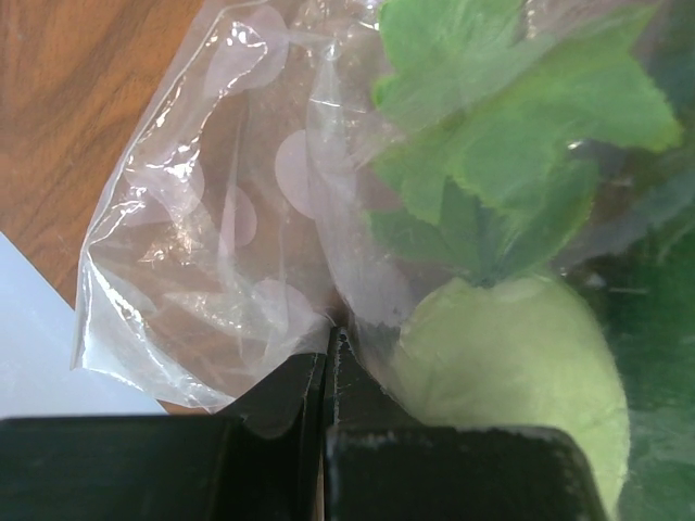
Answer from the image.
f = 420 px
What's the range from the camera to the spot at 384,289?
Answer: It's roughly 12.6 cm from the lens.
Is the spot at 104,145 more in the foreground than the spot at 299,395? Reply YES or NO.
Answer: NO
In this image, which is closer: the spot at 168,335 or the spot at 388,174?
Answer: The spot at 388,174 is in front.
How far is the spot at 395,61 from the spot at 104,145?
Answer: Best guess: 11.1 cm.
Is the spot at 326,413 nearer than 10 cm to the camera or not? Reply YES or NO.
Answer: YES
How far is the spot at 395,61 from me, looking through this camera?
Answer: About 9.6 cm.
